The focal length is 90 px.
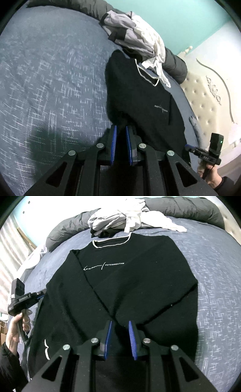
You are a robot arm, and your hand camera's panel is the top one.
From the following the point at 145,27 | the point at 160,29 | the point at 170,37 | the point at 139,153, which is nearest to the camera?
the point at 139,153

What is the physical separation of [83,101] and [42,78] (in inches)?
2.94

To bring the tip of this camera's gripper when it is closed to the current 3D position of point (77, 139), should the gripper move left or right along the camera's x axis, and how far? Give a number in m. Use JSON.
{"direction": "left", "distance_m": 0.052}

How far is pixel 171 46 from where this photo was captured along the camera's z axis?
958 mm

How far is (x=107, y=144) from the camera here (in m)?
0.078

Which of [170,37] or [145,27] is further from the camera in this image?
[170,37]

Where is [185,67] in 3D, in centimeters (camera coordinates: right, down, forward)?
(77.9, -42.5, 86.2)

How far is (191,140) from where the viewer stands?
0.436m

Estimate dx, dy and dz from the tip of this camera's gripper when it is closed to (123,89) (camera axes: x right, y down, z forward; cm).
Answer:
(0.6, -5.9, 4.3)

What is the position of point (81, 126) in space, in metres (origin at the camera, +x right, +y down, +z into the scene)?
(-0.051, 0.030, 0.110)

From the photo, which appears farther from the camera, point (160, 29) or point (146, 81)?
point (160, 29)

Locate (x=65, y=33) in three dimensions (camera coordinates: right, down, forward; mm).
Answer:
(-159, -197, 171)

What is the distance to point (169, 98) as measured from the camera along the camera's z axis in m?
0.409

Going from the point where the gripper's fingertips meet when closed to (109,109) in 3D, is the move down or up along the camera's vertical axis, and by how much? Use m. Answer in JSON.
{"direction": "up", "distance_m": 0.023}

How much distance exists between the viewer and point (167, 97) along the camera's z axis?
1.335ft

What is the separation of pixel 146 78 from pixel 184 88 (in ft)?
3.083

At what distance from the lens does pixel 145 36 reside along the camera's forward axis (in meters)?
0.348

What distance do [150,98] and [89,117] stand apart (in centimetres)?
19.7

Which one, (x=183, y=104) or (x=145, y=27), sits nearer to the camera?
(x=145, y=27)

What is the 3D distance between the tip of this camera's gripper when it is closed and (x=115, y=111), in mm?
27

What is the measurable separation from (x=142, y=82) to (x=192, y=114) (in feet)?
2.726

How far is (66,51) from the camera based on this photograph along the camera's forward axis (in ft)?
0.488

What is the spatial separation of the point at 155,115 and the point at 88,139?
18.4cm

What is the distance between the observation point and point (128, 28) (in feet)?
1.120

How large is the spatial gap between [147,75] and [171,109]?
0.178 m

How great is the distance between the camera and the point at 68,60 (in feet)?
0.468

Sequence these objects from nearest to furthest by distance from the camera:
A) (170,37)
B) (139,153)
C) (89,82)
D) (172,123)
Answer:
(139,153) → (89,82) → (172,123) → (170,37)
